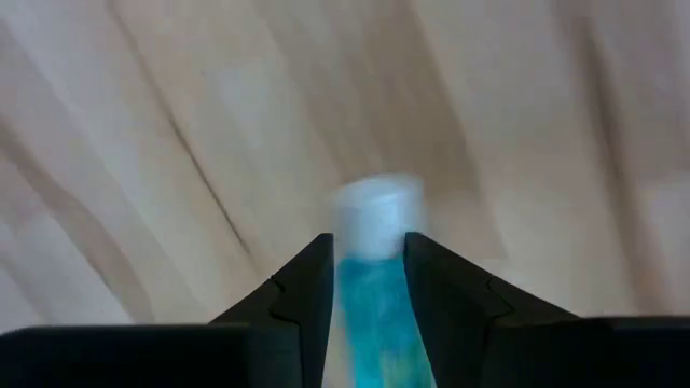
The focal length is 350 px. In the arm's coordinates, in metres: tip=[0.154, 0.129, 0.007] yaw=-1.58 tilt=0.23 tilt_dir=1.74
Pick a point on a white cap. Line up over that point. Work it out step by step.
White cap: pixel (380, 203)
Going straight down, the gripper lands at: (377, 251)
Error right in the picture: about -0.001 m
Error up in the picture: about 0.013 m
Picture right, in the arm's axes = (cos(yaw), sin(yaw)) = (cos(-1.58), sin(-1.58)) = (-0.009, -1.000)
Picture up, in the arm's axes = (-sin(yaw), cos(yaw)) = (1.000, -0.009)
Move = error right * picture right + error up * picture up = -0.001 * (-0.009, -1.000) + 0.013 * (1.000, -0.009) = (0.013, 0.001) m
Target = tip + move = (0.154, 0.129) + (0.013, 0.001) = (0.167, 0.130) m
Distance to move = sqrt(0.013^2 + 0.001^2) = 0.013 m
Lined up to begin with (within 0.02 m)? 0.013 < 0.02, so yes
